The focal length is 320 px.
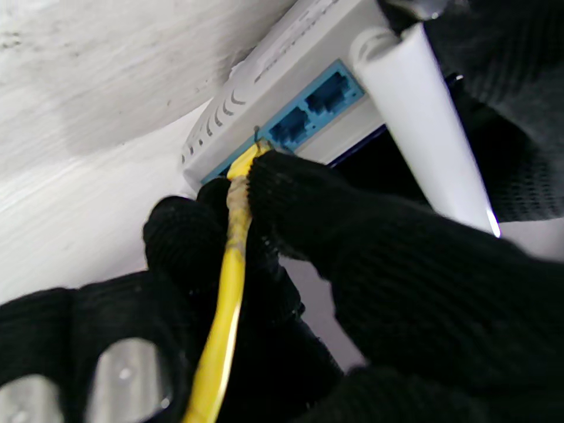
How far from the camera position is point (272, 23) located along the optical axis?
0.603ft

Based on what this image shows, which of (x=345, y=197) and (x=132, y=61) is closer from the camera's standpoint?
(x=345, y=197)

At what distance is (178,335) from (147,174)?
0.183m

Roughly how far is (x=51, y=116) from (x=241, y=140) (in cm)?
7.8

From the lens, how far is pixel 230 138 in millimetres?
139

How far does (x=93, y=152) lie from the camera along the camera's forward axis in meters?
0.157

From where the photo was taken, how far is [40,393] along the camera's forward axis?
0.191 feet

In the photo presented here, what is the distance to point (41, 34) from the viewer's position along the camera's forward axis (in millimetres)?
91

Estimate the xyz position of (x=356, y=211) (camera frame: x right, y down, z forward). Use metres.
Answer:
(0.017, 0.000, 0.077)

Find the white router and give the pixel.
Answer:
(247, 106)

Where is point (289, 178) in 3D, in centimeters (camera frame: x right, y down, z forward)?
(0.2, -0.9, 9.2)

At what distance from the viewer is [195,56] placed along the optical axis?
156 mm

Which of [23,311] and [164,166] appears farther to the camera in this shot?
[164,166]

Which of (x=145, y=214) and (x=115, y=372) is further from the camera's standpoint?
(x=145, y=214)

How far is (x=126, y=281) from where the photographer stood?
0.076 metres

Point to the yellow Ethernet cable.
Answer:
(230, 259)

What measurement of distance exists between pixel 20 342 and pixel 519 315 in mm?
95

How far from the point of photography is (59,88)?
4.37 inches
